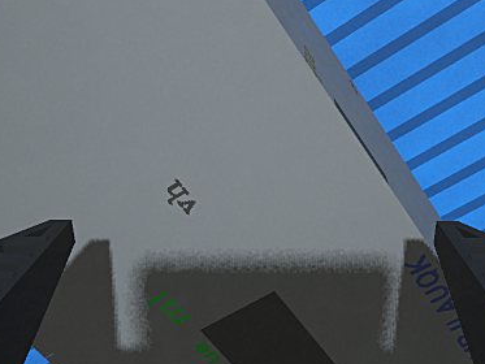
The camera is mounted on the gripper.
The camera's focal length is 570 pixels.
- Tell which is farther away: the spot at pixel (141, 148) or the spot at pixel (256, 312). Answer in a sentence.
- Of the spot at pixel (141, 148) and the spot at pixel (256, 312), the one farther from the camera is the spot at pixel (256, 312).
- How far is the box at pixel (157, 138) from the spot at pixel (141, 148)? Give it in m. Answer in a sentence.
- As the crow flies, the box at pixel (157, 138) to the spot at pixel (141, 148) is 0.005 meters.
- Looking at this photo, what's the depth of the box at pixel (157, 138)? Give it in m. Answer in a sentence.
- The depth of the box at pixel (157, 138) is 0.140 meters.
